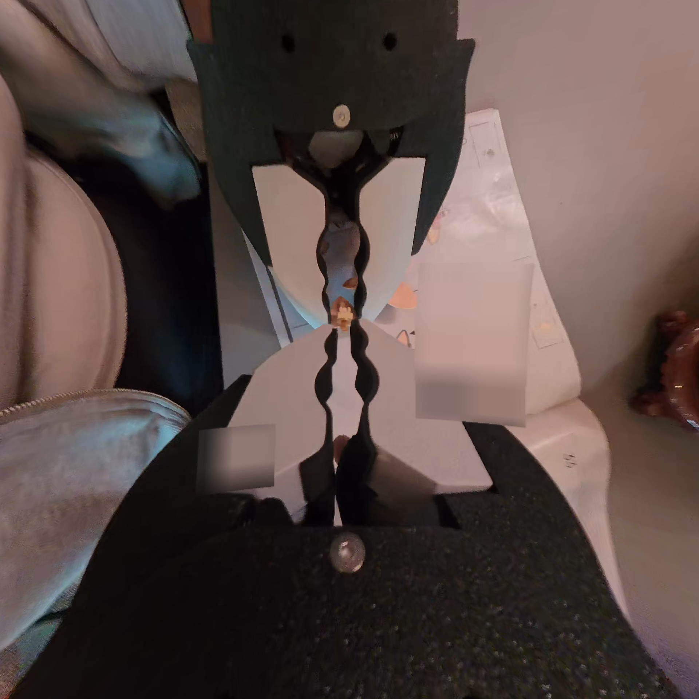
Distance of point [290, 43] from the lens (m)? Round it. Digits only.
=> 0.09
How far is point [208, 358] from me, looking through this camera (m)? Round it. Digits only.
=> 0.26
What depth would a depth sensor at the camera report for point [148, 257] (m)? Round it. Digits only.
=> 0.23
